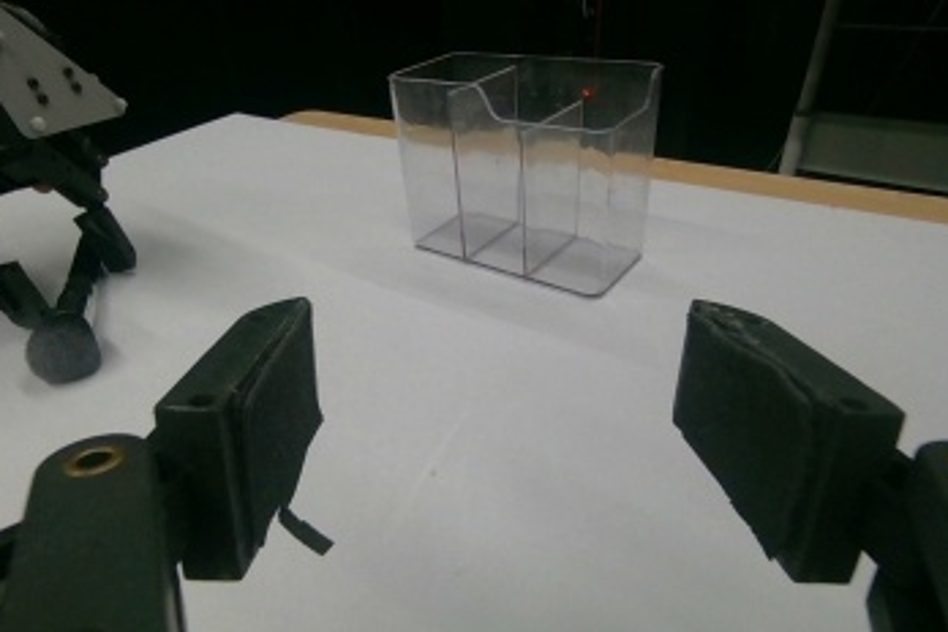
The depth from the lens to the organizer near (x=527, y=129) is 27.1 centimetres.
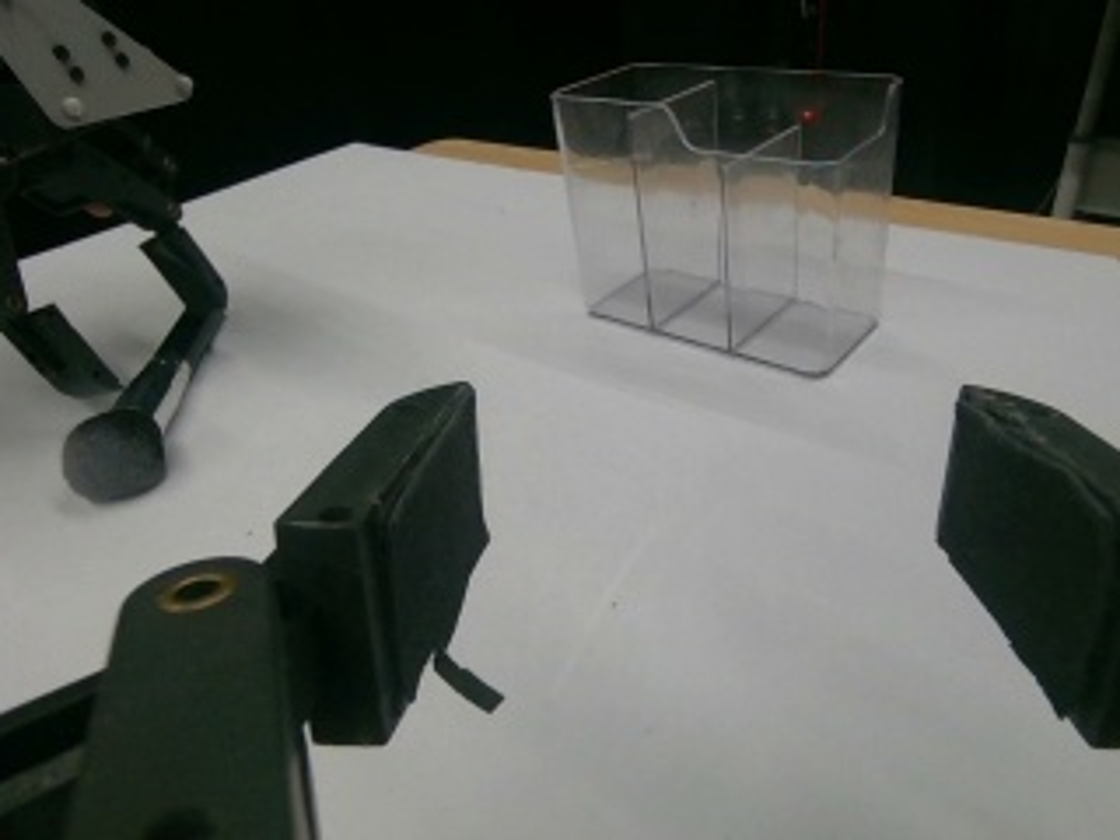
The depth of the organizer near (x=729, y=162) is 27.0 centimetres.
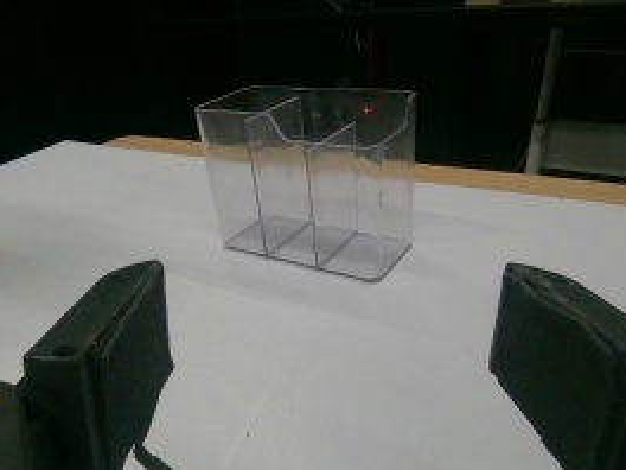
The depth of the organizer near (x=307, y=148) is 29.2 centimetres.
